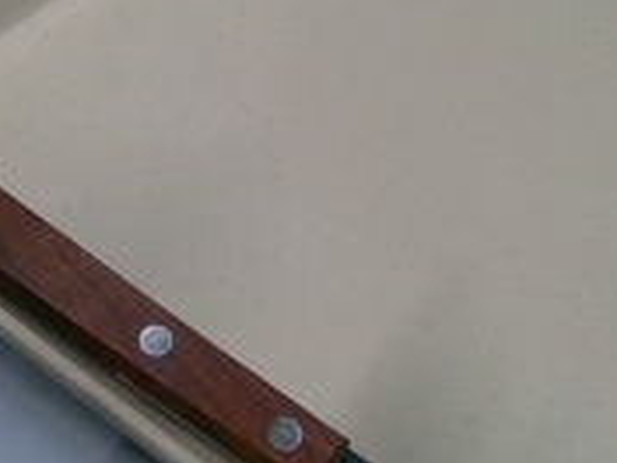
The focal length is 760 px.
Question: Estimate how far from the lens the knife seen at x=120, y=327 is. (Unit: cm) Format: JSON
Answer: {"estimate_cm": 13.3}

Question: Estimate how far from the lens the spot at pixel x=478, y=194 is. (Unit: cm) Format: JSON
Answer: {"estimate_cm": 18.4}

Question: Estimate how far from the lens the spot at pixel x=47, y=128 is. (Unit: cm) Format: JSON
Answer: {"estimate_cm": 16.7}

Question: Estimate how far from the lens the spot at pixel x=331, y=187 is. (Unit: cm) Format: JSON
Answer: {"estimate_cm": 17.5}

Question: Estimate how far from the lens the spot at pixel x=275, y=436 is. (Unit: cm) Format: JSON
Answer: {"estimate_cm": 12.7}

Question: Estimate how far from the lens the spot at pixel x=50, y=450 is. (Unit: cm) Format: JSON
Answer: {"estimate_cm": 13.0}

